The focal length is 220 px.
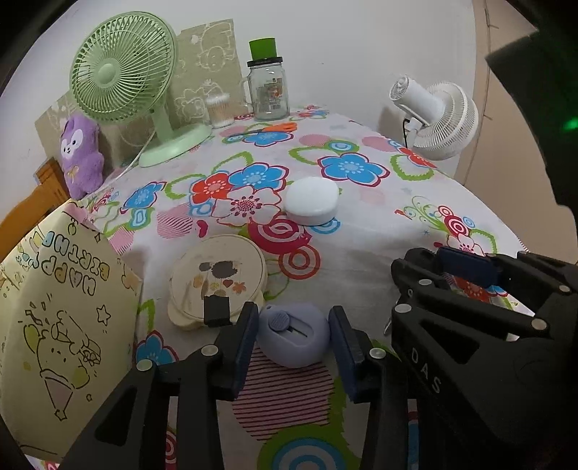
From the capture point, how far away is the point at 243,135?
360 millimetres

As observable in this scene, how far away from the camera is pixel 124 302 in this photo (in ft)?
0.41

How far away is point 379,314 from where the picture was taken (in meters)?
0.13

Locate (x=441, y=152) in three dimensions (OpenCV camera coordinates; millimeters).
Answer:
(436, -291, 487)

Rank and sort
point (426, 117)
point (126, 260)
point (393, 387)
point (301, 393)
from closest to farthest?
1. point (393, 387)
2. point (301, 393)
3. point (126, 260)
4. point (426, 117)

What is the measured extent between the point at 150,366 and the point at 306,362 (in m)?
0.08

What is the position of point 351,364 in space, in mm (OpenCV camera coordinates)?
(22, 42, 73)

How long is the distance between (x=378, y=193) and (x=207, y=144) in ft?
1.05

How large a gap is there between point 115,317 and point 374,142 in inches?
14.60

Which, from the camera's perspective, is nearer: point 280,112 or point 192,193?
point 192,193

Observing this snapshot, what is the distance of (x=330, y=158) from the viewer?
0.26 m

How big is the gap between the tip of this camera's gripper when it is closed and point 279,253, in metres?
0.05

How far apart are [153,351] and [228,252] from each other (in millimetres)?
93

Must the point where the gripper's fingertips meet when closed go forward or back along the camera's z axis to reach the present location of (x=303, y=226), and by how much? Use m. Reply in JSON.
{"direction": "forward", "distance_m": 0.052}

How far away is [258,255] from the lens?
15.8 cm

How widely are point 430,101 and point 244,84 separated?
515mm

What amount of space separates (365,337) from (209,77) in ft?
1.96

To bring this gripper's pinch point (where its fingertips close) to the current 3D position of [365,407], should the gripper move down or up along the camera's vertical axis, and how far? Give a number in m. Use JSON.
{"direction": "down", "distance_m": 0.047}

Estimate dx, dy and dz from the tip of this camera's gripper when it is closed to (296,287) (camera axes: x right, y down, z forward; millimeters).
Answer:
(4, -12, 16)

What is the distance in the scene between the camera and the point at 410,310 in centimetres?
7.6

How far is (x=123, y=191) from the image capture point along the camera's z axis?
0.974ft

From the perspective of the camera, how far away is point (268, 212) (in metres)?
0.20

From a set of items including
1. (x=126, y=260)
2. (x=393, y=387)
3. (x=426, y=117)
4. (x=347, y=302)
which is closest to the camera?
(x=393, y=387)

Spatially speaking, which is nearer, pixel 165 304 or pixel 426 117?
pixel 165 304

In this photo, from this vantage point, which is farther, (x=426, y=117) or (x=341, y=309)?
(x=426, y=117)

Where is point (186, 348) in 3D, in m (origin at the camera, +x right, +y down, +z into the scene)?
(-0.067, 0.062, 0.123)

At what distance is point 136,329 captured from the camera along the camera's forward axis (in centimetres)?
13.3
